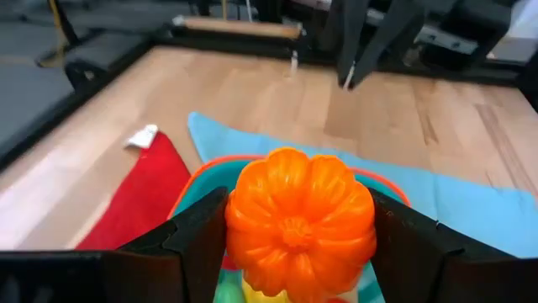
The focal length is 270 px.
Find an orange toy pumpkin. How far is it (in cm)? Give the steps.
Pixel: (301, 240)
Edge pixels: (228, 228), (373, 221)
Apparent size = √((373 - 228)² + (228 - 221)²) = 145 px
True size ≈ 4.6 cm
Depth = focal length × true size / apparent size = 270 × 4.6 / 145 = 8.6 cm
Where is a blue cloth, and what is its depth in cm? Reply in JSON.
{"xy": [490, 213], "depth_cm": 29.9}
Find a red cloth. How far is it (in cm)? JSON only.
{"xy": [143, 202], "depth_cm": 30.3}
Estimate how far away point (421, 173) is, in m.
0.339
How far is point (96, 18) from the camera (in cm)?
305.3
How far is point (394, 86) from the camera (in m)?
0.490
